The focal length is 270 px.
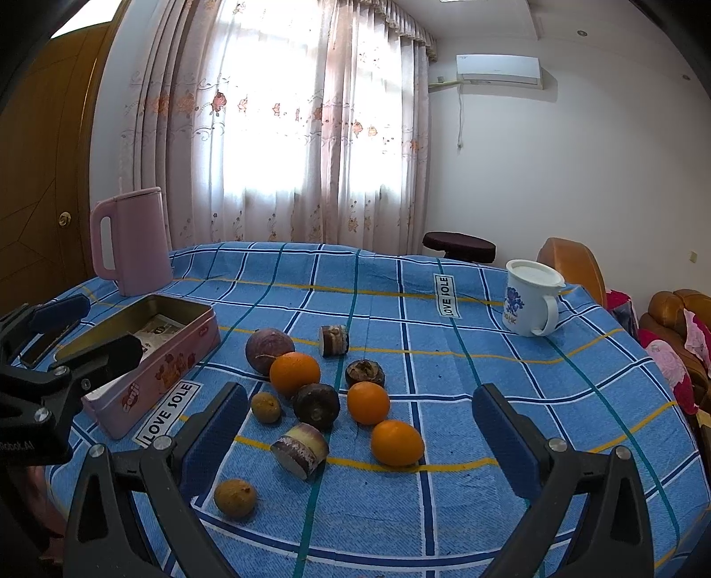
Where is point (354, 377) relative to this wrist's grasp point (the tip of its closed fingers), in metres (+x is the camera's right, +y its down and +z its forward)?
(-0.005, 0.031, 0.124)

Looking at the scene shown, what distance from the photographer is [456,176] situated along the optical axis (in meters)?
2.26

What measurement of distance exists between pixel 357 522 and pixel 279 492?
0.189 ft

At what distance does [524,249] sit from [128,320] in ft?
8.54

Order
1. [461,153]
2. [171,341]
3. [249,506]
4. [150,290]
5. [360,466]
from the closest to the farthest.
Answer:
[249,506], [360,466], [171,341], [150,290], [461,153]

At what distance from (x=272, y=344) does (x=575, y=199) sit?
2557 millimetres

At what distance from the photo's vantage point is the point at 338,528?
0.429 feet

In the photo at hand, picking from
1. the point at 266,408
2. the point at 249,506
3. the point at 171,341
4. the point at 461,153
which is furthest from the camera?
the point at 461,153

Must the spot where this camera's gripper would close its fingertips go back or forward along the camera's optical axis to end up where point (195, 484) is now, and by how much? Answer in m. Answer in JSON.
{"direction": "back", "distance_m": 0.072}

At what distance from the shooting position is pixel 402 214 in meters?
2.23

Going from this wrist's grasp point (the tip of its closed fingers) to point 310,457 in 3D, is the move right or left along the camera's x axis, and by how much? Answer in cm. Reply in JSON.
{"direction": "left", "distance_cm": 3.3}

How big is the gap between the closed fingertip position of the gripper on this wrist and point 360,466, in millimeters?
98

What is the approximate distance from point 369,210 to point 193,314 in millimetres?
1784

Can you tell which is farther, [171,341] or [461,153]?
[461,153]

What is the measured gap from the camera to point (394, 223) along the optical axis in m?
2.19

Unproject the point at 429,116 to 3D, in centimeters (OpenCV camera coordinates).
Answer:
(67.6, -180.2, 207.7)

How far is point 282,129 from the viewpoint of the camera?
117.7 centimetres

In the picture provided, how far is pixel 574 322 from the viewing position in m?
0.34

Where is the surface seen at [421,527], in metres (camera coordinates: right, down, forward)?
(0.041, 0.143, 0.130)

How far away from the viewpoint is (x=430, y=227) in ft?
8.39

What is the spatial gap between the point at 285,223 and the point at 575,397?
1.47m

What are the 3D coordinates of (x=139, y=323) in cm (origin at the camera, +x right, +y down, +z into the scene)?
(-33.0, 2.6, 31.3)

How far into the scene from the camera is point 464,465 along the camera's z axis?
174 mm

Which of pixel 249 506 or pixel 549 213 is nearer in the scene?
pixel 249 506

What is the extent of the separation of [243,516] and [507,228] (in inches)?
101.90

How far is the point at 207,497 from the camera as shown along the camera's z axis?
0.13 metres

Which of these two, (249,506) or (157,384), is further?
(157,384)
